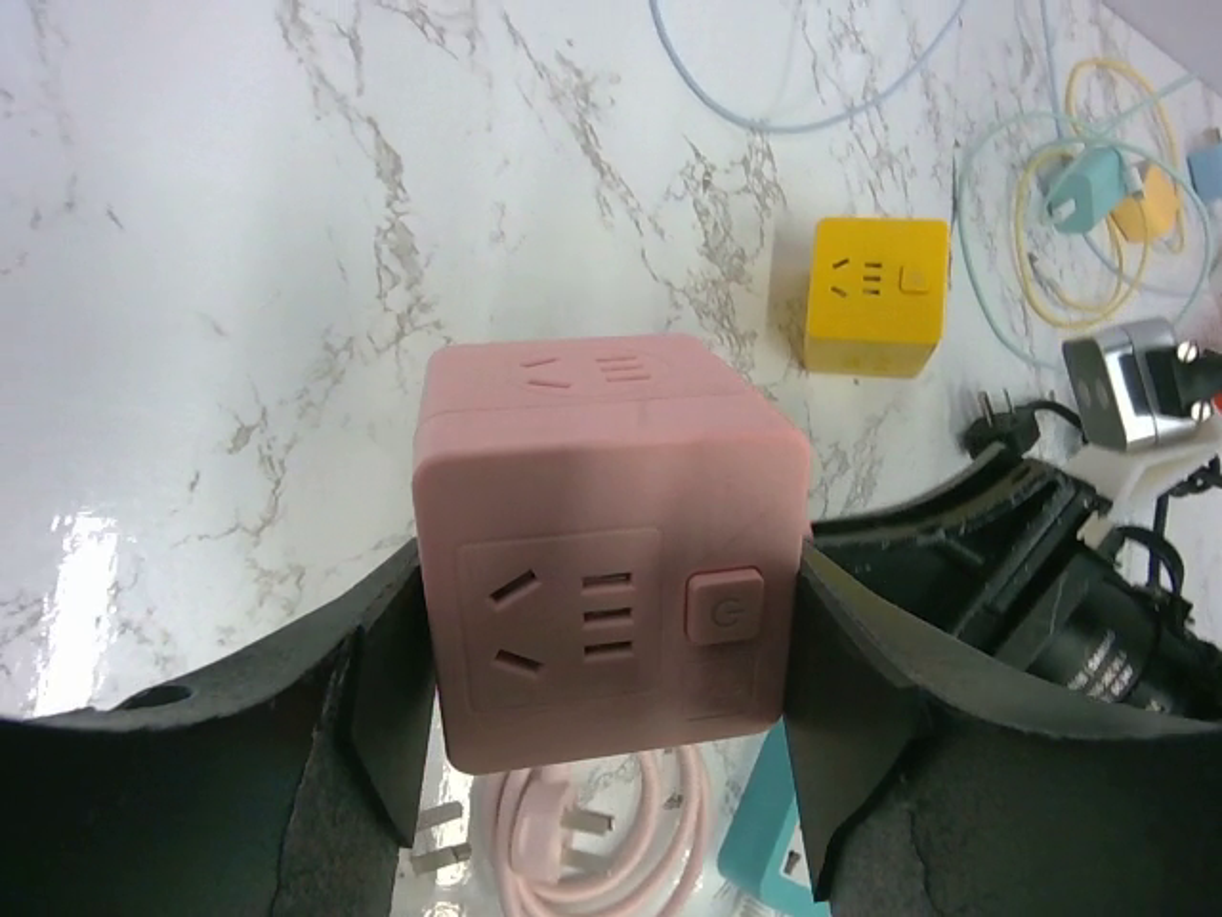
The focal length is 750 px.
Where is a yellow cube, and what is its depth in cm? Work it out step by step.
Pixel: (875, 306)
Edge pixels: (871, 375), (882, 219)
Size in pixels = sqrt((882 - 871)^2 + (375 - 219)^2) = 156 px
True size ≈ 7.5 cm
Distance = focal length * true size / size in pixels = 750 * 7.5 / 156 = 36.1 cm
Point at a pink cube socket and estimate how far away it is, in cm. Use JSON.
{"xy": [608, 486], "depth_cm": 10.6}
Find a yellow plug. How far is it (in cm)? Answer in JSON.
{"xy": [1148, 214], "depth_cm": 53.0}
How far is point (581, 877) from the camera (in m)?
0.319
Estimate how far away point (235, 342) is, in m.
0.266
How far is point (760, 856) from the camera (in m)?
0.335
